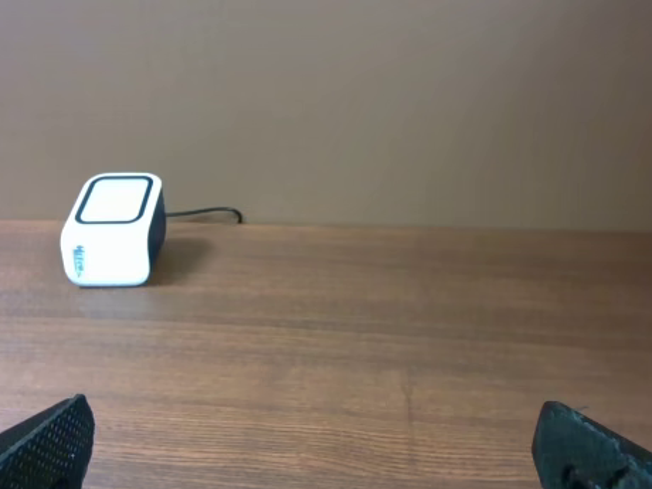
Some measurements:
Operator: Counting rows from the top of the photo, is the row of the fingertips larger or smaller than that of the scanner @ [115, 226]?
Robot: Larger.
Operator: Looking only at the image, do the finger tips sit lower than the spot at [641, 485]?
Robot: No.
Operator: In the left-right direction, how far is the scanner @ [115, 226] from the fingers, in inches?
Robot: 8.2 inches left.
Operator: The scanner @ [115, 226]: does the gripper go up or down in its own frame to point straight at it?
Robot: Down.
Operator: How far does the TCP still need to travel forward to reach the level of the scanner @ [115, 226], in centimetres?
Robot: 37.0 centimetres.
